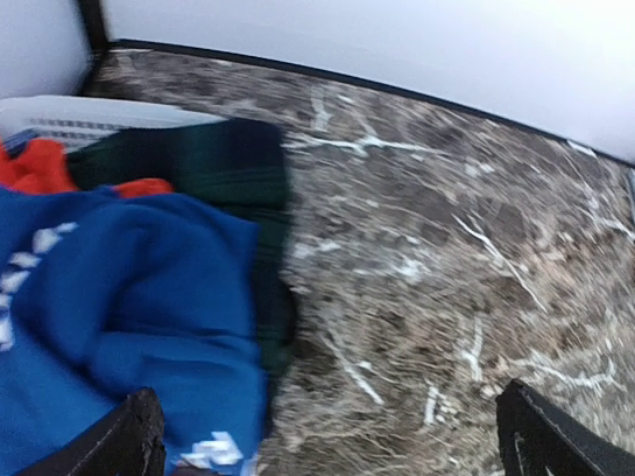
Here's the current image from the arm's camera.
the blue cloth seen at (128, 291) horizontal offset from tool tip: 10 centimeters to the left.
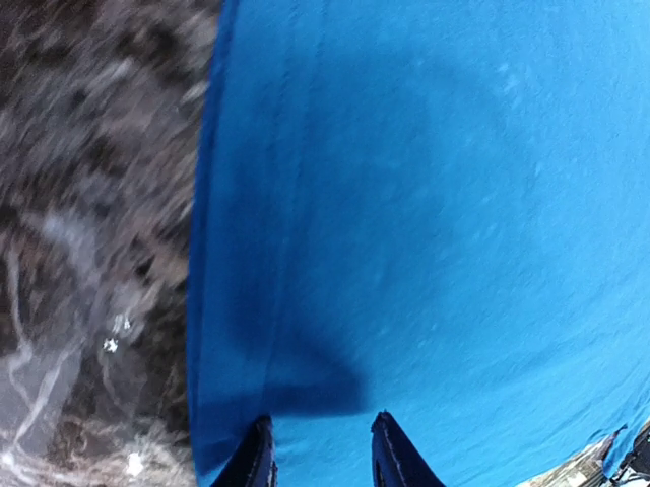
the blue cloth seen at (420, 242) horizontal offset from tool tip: 2 centimeters to the right.
